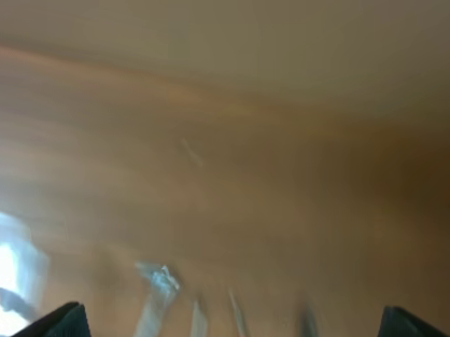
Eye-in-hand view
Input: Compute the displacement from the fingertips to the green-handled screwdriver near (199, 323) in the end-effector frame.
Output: Your fingertips get to the green-handled screwdriver near (199, 323) if you move the hand 0.037 m to the left, 0.208 m down and 0.206 m forward.
